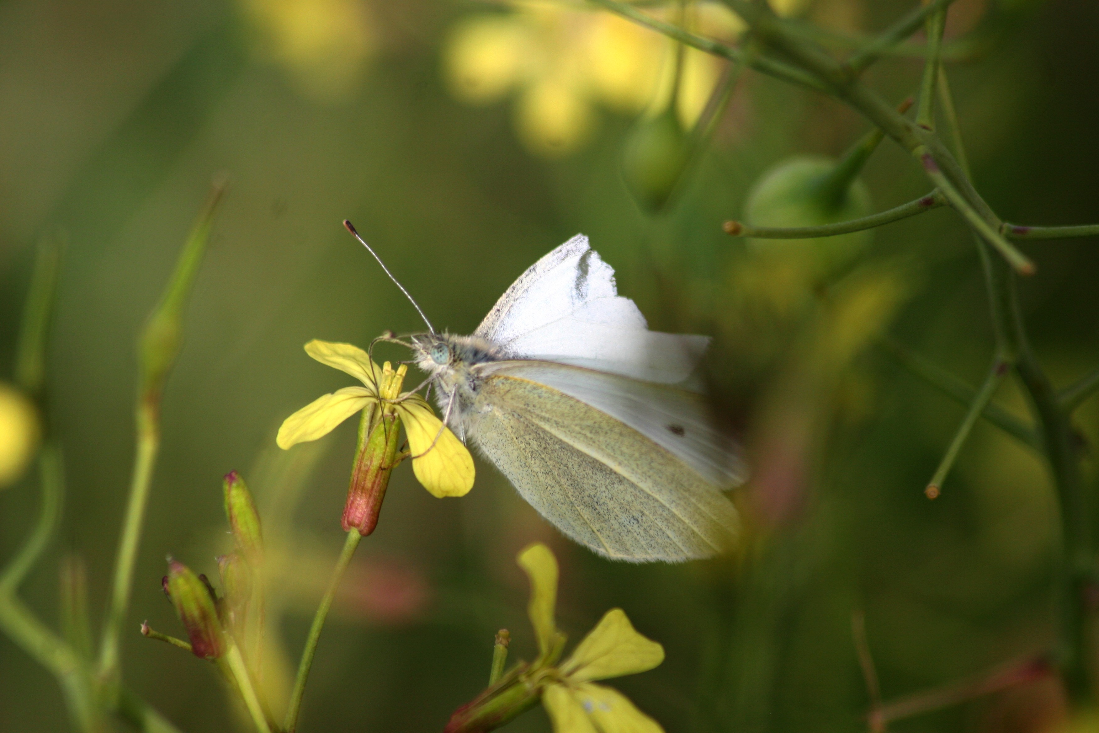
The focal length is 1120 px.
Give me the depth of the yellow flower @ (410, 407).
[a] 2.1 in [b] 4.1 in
[b] 4.1 in
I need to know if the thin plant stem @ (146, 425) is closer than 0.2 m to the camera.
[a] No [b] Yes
[b] Yes
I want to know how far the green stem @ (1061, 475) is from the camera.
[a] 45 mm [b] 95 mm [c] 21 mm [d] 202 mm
[b] 95 mm
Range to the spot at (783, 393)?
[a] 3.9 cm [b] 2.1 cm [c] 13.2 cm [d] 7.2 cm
[c] 13.2 cm
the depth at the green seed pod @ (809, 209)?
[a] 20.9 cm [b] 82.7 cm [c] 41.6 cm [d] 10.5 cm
[d] 10.5 cm
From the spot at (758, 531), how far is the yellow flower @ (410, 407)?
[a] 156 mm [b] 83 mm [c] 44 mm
[c] 44 mm
